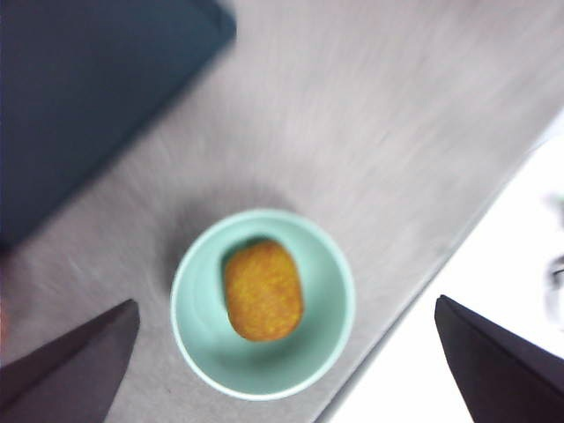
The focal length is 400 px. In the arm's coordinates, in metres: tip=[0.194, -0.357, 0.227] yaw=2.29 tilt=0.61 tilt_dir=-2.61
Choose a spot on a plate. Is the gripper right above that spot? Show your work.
Plate: at (87, 97)
Going straight down, the gripper lands at: (262, 309)
Offset right in the picture ≈ -0.139 m
Offset up in the picture ≈ 0.167 m
Picture right, in the arm's axes = (cos(yaw), sin(yaw)) = (cos(2.29), sin(2.29)) = (-0.659, 0.752)
Picture up, in the arm's axes = (-sin(yaw), cos(yaw)) = (-0.752, -0.659)
Move = offset right × picture right + offset up × picture up = -0.139 × (-0.659, 0.752) + 0.167 × (-0.752, -0.659) = (-0.034, -0.215) m
Goal = tip + move = (0.194, -0.357) + (-0.034, -0.215) = (0.160, -0.572) m
Distance to move = √((-0.034)² + (-0.215)²) = 0.218 m
Lined up (within 0.02 m)? 0.218 ≥ 0.02, so no
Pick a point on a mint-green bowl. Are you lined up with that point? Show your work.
Mint-green bowl: at (198, 338)
Going straight down, the gripper lands at: (262, 309)
Offset right in the picture ≈ -0.043 m
Offset up in the picture ≈ -0.019 m
Picture right, in the arm's axes = (cos(yaw), sin(yaw)) = (cos(2.29), sin(2.29)) = (-0.659, 0.752)
Picture up, in the arm's axes = (-sin(yaw), cos(yaw)) = (-0.752, -0.659)
Move = offset right × picture right + offset up × picture up = -0.043 × (-0.659, 0.752) + (-0.019) × (-0.752, -0.659) = (0.043, -0.020) m
Goal = tip + move = (0.194, -0.357) + (0.043, -0.020) = (0.237, -0.377) m
Distance to move = √(0.043² + (-0.020)²) = 0.047 m
Lined up (within 0.02 m)? 0.047 ≥ 0.02, so no
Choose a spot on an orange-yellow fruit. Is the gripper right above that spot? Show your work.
Orange-yellow fruit: at (263, 291)
Going straight down, the gripper lands at: (262, 309)
Offset right in the picture ≈ 0.001 m
Offset up in the picture ≈ 0.012 m
Picture right, in the arm's axes = (cos(yaw), sin(yaw)) = (cos(2.29), sin(2.29)) = (-0.659, 0.752)
Picture up, in the arm's axes = (-sin(yaw), cos(yaw)) = (-0.752, -0.659)
Move = offset right × picture right + offset up × picture up = 0.001 × (-0.659, 0.752) + 0.012 × (-0.752, -0.659) = (-0.010, -0.007) m
Goal = tip + move = (0.194, -0.357) + (-0.010, -0.007) = (0.184, -0.364) m
Distance to move = √((-0.010)² + (-0.007)²) = 0.012 m
Lined up (within 0.02 m)? 0.012 < 0.02, so yes
